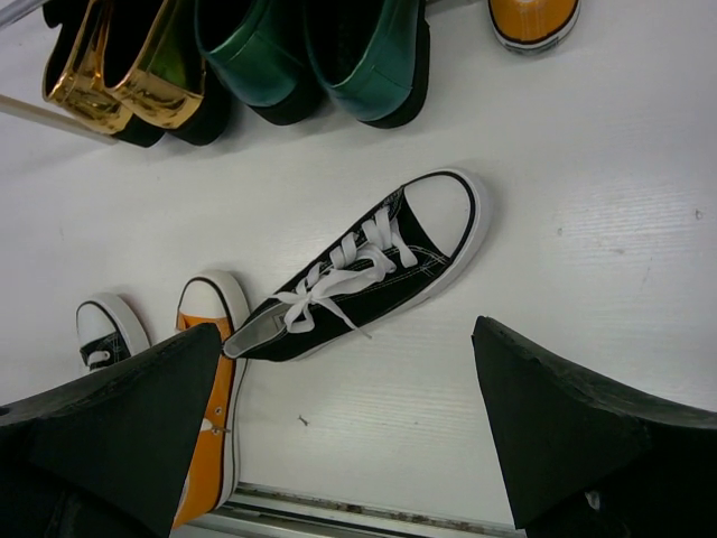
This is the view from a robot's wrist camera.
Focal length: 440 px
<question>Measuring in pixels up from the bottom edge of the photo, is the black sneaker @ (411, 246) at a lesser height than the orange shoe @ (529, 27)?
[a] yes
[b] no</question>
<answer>a</answer>
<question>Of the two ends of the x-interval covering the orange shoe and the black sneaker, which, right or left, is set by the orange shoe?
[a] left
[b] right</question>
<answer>b</answer>
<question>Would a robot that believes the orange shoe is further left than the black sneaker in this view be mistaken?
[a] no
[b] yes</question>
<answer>b</answer>
